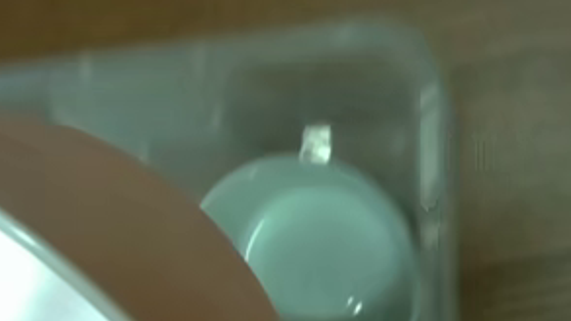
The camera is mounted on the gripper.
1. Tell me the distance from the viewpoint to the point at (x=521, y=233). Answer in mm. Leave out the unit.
326
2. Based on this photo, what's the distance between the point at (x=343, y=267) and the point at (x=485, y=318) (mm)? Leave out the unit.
82
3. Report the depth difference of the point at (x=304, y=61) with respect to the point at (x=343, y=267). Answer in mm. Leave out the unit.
49
